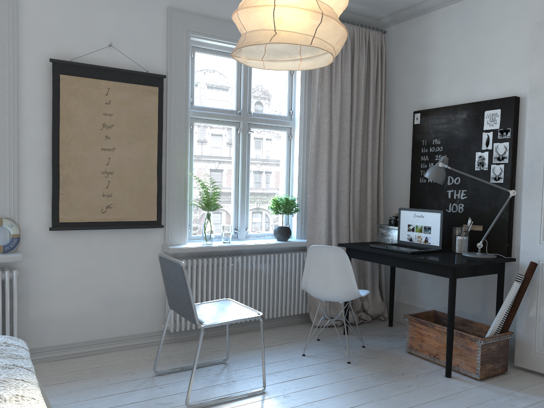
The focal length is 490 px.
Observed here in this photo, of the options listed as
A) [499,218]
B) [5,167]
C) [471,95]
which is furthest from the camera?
[471,95]

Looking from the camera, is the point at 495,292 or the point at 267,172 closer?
the point at 495,292

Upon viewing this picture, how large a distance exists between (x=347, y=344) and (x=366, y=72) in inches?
95.6

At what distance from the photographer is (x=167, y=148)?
368 cm

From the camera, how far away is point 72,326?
340cm

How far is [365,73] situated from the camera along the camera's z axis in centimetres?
444

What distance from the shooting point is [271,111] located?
4319mm

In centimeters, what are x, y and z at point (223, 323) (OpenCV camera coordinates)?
(-27, 68, 275)

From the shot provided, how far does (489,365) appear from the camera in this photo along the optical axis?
3.16 metres

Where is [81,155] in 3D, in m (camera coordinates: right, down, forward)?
(-1.30, -0.33, 3.35)

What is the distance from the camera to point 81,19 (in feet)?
11.0

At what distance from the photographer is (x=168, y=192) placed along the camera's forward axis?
146 inches

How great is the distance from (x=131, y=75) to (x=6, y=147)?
3.15ft

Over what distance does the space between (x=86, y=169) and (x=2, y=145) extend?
0.53m

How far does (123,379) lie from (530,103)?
3202 millimetres

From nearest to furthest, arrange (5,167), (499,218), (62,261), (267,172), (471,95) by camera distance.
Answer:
(5,167) < (62,261) < (499,218) < (471,95) < (267,172)

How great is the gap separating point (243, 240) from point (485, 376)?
6.79ft

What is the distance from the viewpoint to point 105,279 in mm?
3506

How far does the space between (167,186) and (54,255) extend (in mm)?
918

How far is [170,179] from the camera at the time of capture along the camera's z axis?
12.2 ft

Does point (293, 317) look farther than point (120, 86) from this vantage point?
Yes

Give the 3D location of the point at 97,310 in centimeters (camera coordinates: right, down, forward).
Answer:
(-125, 76, 349)

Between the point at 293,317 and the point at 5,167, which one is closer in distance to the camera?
the point at 5,167
